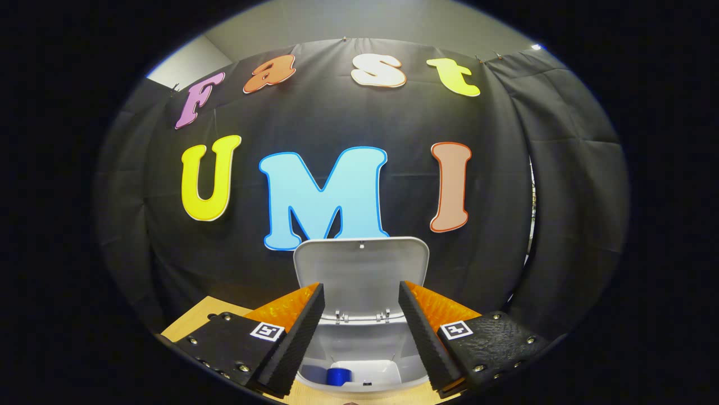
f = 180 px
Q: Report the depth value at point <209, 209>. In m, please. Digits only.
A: 0.387
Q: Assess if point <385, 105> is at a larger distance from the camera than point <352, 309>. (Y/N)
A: Y
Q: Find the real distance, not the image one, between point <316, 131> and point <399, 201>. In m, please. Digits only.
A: 0.294
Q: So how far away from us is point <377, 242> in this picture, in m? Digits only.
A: 0.217
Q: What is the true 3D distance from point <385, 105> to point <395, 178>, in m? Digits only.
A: 0.239
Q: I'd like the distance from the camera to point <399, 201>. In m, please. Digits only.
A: 0.440
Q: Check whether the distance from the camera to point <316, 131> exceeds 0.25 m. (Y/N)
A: Y
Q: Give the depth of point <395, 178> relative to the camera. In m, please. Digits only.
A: 0.432
